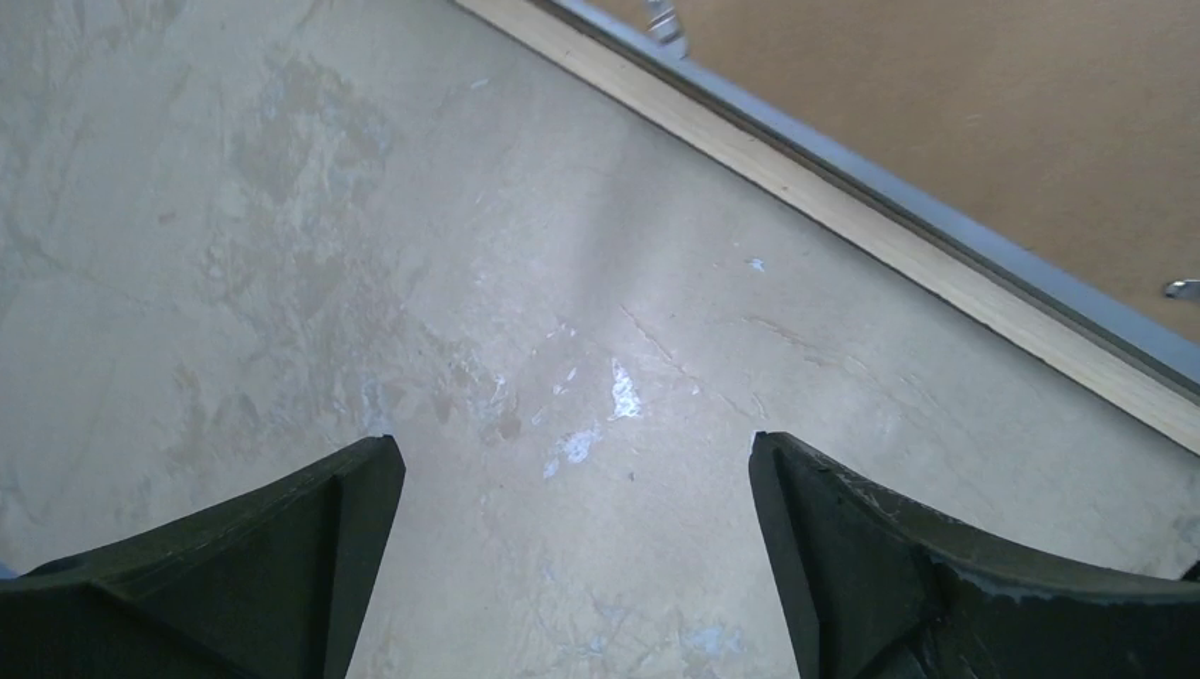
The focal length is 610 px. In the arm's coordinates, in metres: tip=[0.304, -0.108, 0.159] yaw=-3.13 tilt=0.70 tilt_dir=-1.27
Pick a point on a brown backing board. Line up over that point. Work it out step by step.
Brown backing board: pixel (1018, 102)
Spot straight below the gripper: (663, 350)
Gap right in the image ≈ 0.139 m
Gap up in the image ≈ 0.105 m
Image right, in the arm's axes = (cos(yaw), sin(yaw)) = (cos(-3.13), sin(-3.13)) = (-1.000, -0.012)
Image up, in the arm's axes = (-sin(yaw), cos(yaw)) = (0.012, -1.000)
Move = gap right × image right + gap up × image up = 0.139 × (-1.000, -0.012) + 0.105 × (0.012, -1.000) = (-0.138, -0.107) m
Goal = tip + move = (0.304, -0.108) + (-0.138, -0.107) = (0.166, -0.215) m
Length of the move = √((-0.138)² + (-0.107)²) = 0.175 m
Lined up already (within 0.02 m)? 0.175 ≥ 0.02, so no
